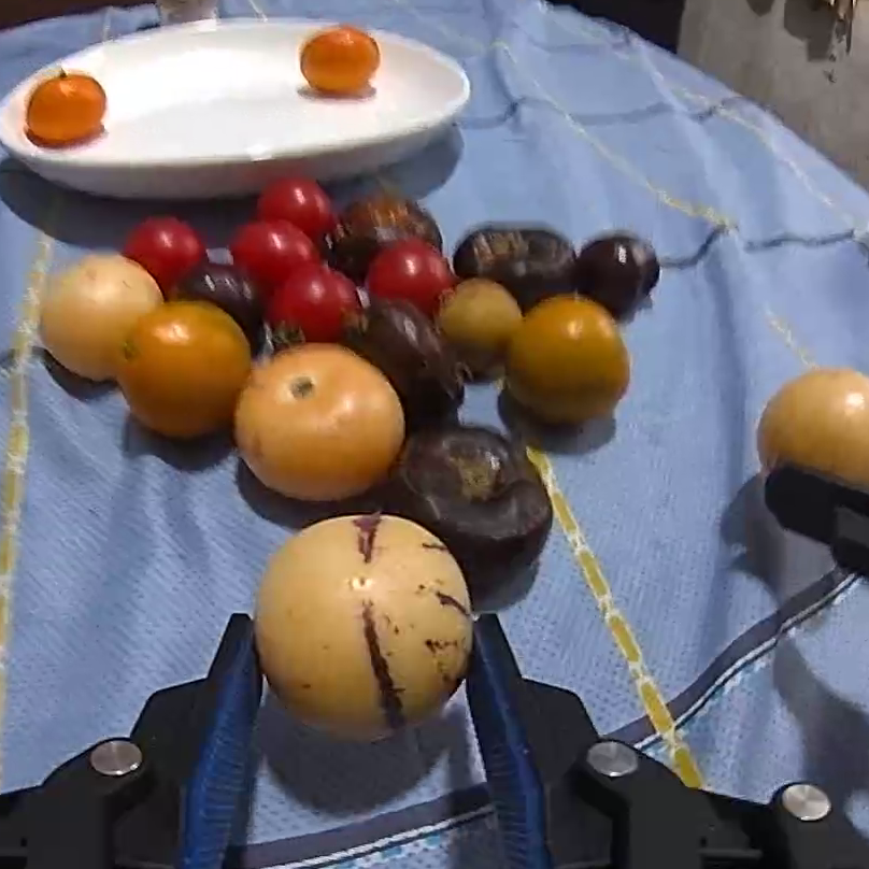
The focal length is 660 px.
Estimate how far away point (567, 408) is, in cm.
18.7
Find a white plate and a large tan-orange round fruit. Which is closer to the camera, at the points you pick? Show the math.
White plate: at (212, 109), depth: about 34.0 cm
Large tan-orange round fruit: at (361, 624), depth: about 10.2 cm
Comparison: 10.2 < 34.0
Closer: large tan-orange round fruit
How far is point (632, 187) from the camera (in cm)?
31.4
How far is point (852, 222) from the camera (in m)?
0.32
